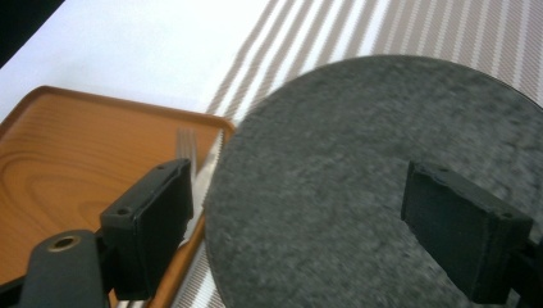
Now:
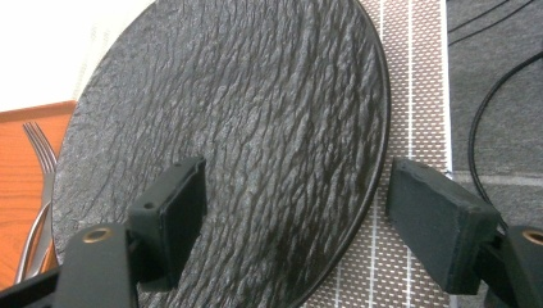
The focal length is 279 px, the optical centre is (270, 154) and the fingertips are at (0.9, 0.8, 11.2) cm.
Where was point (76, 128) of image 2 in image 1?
[233, 148]
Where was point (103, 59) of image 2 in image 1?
[271, 94]
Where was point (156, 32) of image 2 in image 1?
[329, 88]
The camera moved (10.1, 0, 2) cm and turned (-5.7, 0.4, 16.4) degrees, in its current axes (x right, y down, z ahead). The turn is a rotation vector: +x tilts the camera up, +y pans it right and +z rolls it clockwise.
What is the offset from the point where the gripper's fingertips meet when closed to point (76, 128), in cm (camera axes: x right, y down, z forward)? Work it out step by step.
Match in image 1: (233, 148)
Lens distortion: small
Corrected for the turn = (233, 148) rotated by (5.7, -0.4, -16.4) degrees = (227, 132)
Disparity in x = 227 - 76 = 151 px
Pixels from centre = 227 - 270 = -43 px
Depth = (focal length × move right - pixels from centre × move ahead) / disparity = (279 × 10.1 - (-43) × 2) / 151 = (2817.9 - (-86)) / 151 = 2903.9 / 151 = 19.2 cm
Right of the camera ≈ -13.5 cm
Down from the camera ≈ -1.8 cm
Offset = (right, down, depth) - fingertips = (-13.5, -1.8, 19.2) - (0.9, 0.8, 11.2) = (-14.4, -2.6, 8.0) cm
If I closed now, would that point be between the fingertips? no
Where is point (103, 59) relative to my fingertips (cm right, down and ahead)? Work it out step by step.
Match in image 1: (271, 94)
Lens distortion: small
Corrected for the turn = (271, 94) rotated by (5.7, -0.4, -16.4) degrees = (248, 67)
Disparity in x = 248 - 103 = 145 px
Pixels from centre = 248 - 270 = -22 px
Depth = (focal length × move right - pixels from centre × move ahead) / disparity = (279 × 10.1 - (-22) × 2) / 145 = (2817.9 - (-44)) / 145 = 2861.9 / 145 = 19.7 cm
Right of the camera = (x - centre x) × depth / focal length = (103 - 270) × 19.7 / 279 = -11.8 cm
Down from the camera = (y - centre y) × depth / focal length = (59 - 154) × 19.7 / 279 = -6.7 cm
Offset = (right, down, depth) - fingertips = (-11.8, -6.7, 19.7) - (0.9, 0.8, 11.2) = (-12.7, -7.5, 8.5) cm
If I closed now, would that point be between the fingertips? no
